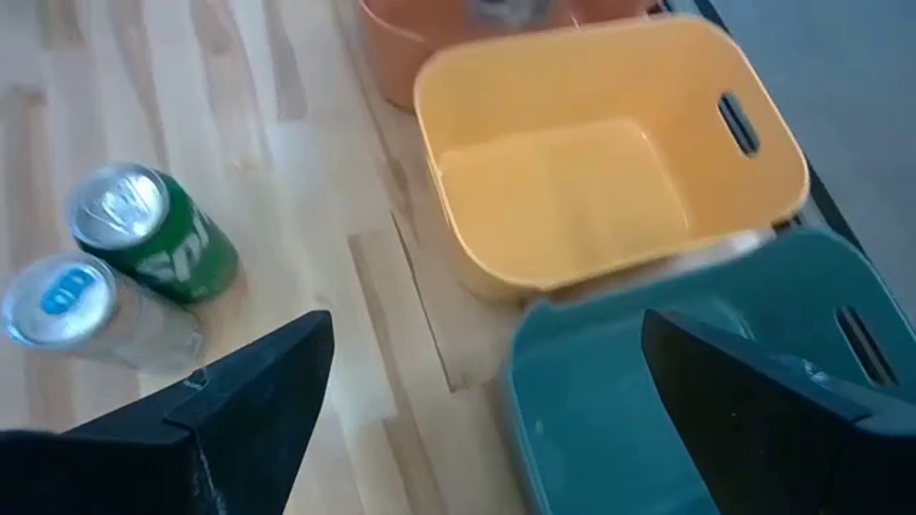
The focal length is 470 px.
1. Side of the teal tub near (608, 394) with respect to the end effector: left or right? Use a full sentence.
To reach the teal tub near (608, 394), the hand has to go right.
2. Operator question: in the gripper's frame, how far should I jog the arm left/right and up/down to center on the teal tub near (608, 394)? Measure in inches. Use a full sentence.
The in-plane displacement from the gripper axis to the teal tub near (608, 394) amounts to 4.5 in right and 7.2 in down.
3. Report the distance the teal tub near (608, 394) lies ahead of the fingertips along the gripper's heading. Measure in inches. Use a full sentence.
Measured along the approach axis, the fingertips are short of the teal tub near (608, 394) by 8.7 in.
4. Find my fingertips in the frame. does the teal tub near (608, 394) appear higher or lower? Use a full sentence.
In the frame, the teal tub near (608, 394) appears lower than the fingertips.
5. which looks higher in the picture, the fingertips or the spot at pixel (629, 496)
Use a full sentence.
The fingertips are higher in the picture.
